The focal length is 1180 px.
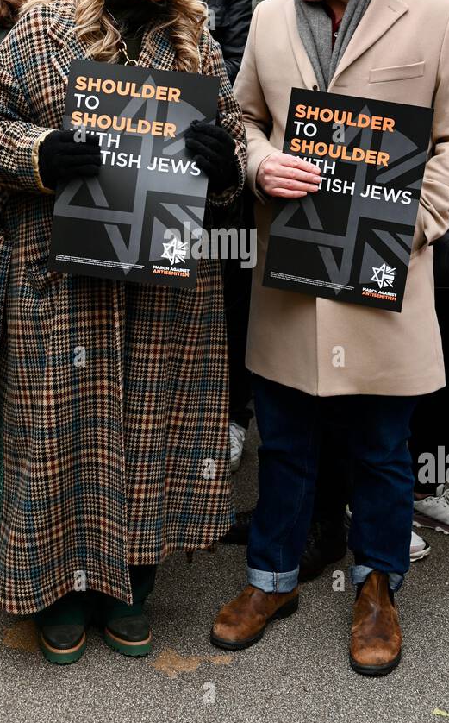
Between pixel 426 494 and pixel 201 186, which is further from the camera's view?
pixel 426 494

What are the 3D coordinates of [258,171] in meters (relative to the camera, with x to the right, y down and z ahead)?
(0.10, -0.56, 3.42)

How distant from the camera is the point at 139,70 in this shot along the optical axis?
10.5 ft

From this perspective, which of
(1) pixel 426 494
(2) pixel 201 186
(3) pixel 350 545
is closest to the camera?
(2) pixel 201 186

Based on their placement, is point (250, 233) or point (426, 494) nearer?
point (250, 233)

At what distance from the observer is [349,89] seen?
134 inches

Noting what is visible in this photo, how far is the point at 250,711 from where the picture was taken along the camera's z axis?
3.41m

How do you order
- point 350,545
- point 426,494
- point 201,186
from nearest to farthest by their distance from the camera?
point 201,186 → point 350,545 → point 426,494

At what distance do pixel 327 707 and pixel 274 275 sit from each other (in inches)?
49.1

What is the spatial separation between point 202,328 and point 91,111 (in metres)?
0.76

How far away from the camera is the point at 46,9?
3.27m

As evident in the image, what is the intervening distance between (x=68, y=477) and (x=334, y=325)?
902 mm

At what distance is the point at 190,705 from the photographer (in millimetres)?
3427

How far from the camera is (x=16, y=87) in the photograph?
328 centimetres

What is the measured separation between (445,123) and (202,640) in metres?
1.78

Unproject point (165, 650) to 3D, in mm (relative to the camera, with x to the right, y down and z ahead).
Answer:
(-183, 897, 3734)

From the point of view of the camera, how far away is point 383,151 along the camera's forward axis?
3.27m

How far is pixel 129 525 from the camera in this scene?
3.53m

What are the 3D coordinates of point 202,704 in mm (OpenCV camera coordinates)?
(-65, 977, 3435)

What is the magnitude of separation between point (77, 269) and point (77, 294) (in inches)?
6.5

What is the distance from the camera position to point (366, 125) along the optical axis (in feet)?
10.7

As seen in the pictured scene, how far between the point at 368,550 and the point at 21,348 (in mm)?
1267

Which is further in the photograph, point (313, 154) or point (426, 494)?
point (426, 494)
